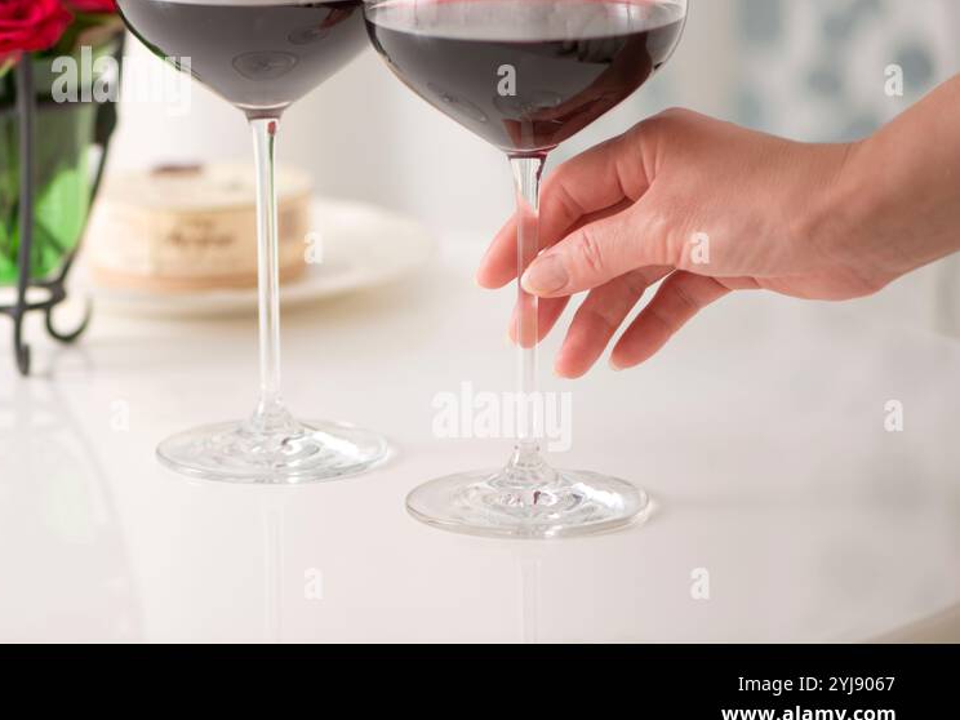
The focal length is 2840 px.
Give me a length estimate for the round dessert. Around 8.9 cm long.
